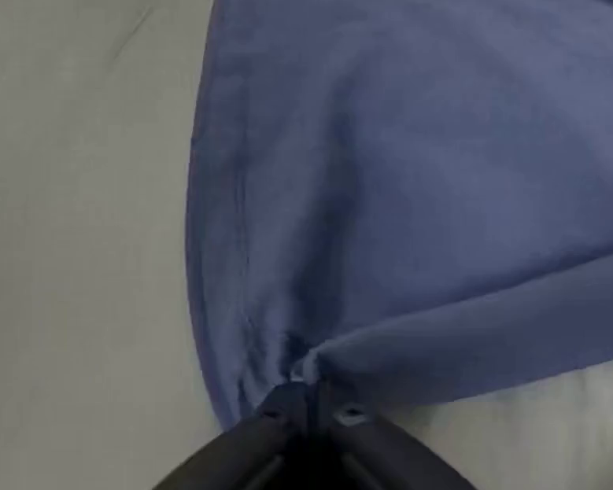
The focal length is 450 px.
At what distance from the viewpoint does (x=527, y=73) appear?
220 mm

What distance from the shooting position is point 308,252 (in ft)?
0.55

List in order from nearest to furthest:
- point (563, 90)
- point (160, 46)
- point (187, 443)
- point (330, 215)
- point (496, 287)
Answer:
point (187, 443)
point (496, 287)
point (330, 215)
point (563, 90)
point (160, 46)

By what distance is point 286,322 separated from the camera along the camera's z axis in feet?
0.50

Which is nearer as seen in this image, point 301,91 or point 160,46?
point 301,91

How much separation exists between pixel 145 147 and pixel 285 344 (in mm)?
121

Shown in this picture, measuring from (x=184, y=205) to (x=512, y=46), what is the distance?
0.694 feet

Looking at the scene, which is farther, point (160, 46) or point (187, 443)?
point (160, 46)

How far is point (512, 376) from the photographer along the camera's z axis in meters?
0.14

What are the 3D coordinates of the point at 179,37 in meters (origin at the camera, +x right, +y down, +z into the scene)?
(-0.084, -0.135, 0.265)

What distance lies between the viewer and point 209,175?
0.633ft

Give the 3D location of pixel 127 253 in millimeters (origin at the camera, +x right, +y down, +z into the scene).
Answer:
(-72, 4, 170)

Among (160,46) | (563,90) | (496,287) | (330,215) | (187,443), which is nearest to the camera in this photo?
(187,443)

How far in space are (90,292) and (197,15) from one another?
0.714 ft

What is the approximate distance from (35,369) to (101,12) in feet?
0.96

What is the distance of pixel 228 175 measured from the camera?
19.3 centimetres

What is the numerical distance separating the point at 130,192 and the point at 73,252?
0.122 ft

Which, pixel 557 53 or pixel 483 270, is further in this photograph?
pixel 557 53

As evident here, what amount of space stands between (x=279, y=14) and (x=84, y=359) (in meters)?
0.24

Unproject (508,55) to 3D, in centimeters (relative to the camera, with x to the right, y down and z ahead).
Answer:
(12.0, -11.0, 23.0)

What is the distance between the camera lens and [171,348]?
0.488 ft

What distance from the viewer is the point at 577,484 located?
122 mm

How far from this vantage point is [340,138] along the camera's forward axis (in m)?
0.20
